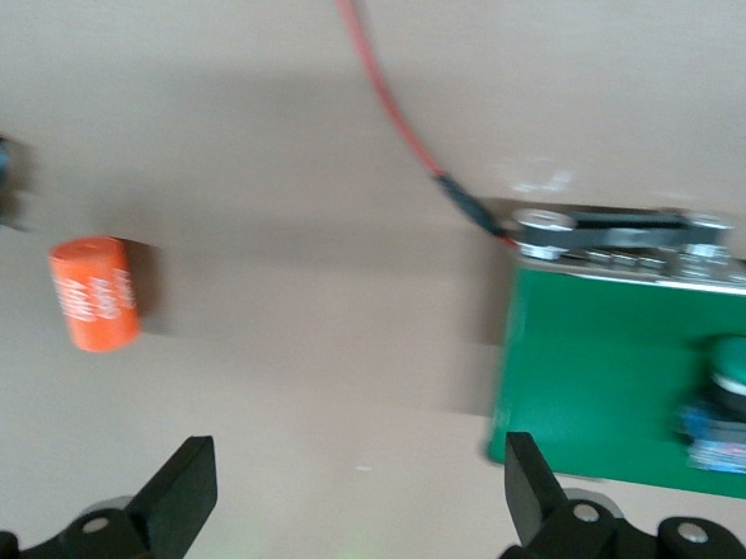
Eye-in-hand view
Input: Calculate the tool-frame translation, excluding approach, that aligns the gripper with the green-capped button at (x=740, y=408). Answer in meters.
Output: You'd move 0.206 m to the right and 0.032 m down.
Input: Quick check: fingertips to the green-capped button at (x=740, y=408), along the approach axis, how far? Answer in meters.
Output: 0.110 m ahead.
